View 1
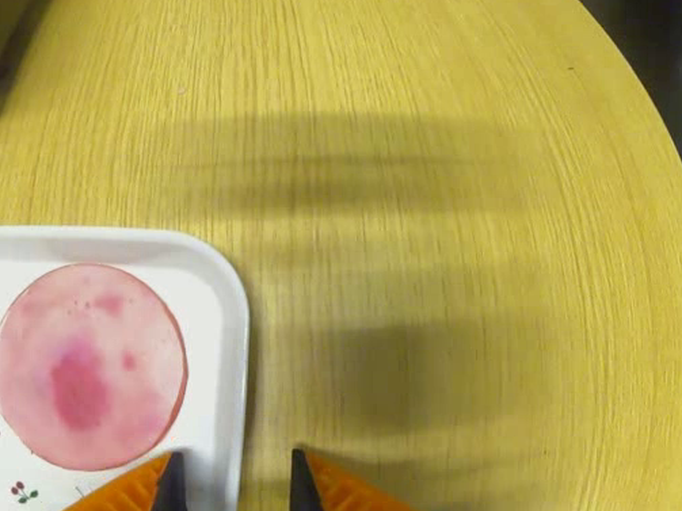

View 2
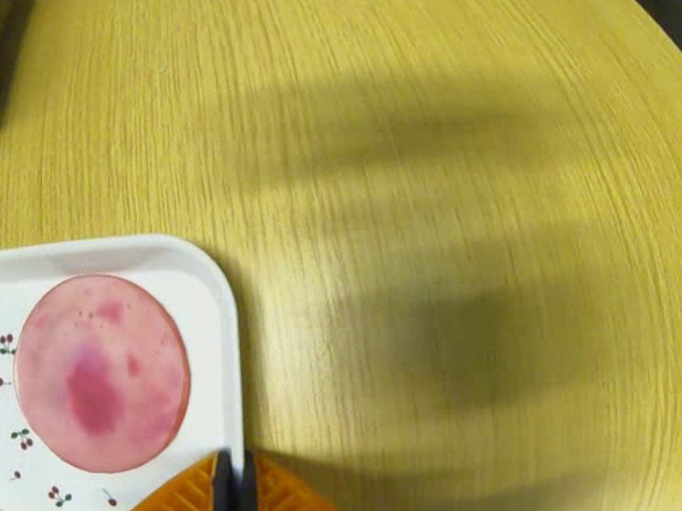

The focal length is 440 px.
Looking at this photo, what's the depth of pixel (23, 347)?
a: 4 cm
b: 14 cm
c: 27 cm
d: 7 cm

b

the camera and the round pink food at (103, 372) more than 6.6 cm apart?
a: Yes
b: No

a

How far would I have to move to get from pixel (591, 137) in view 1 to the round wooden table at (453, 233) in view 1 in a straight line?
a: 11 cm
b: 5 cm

a

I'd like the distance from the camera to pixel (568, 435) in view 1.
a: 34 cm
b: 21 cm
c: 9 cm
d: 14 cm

d

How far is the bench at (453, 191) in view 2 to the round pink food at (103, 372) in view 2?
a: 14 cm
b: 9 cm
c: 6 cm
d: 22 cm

a

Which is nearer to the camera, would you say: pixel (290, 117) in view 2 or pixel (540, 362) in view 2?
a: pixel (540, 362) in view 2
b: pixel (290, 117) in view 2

a

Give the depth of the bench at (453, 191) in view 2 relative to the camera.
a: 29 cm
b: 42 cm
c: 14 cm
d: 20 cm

c

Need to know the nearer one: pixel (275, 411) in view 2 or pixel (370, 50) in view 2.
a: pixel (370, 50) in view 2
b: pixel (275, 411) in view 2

b

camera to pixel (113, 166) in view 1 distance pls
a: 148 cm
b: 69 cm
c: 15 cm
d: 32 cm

c

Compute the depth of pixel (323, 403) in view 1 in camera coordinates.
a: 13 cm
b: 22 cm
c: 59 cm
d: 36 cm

a

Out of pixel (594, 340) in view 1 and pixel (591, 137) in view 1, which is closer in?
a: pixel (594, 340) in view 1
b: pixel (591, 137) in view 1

a

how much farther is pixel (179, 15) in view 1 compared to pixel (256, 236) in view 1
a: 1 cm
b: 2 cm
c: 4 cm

c

